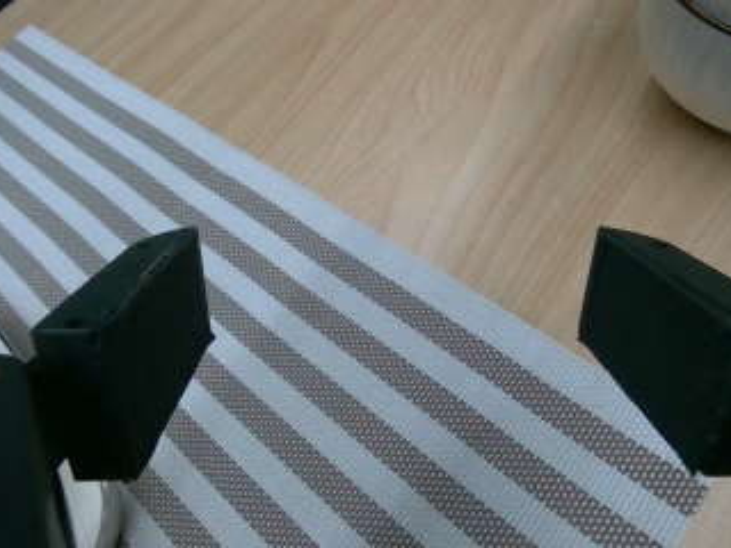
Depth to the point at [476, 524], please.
Close to 158 mm.
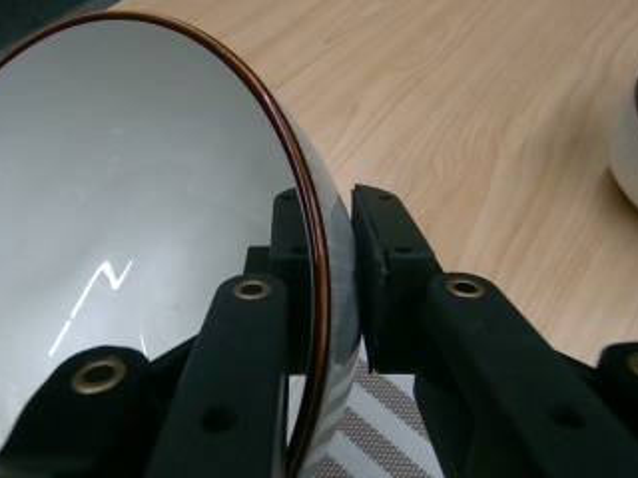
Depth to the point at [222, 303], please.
Close to 72 mm.
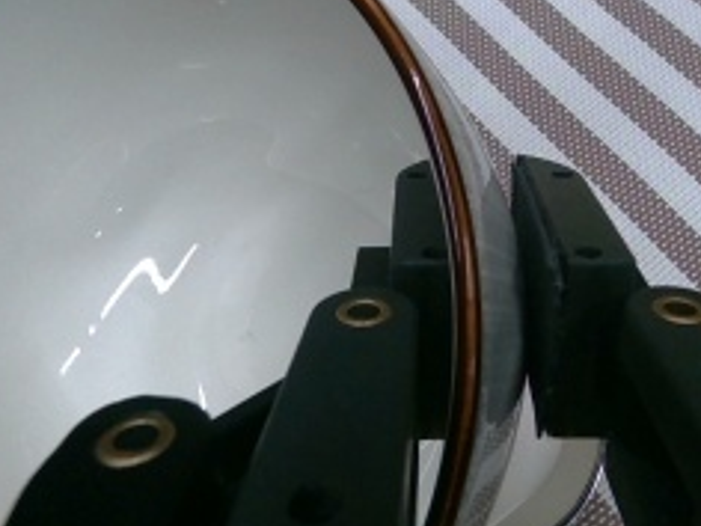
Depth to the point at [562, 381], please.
Close to 79 mm.
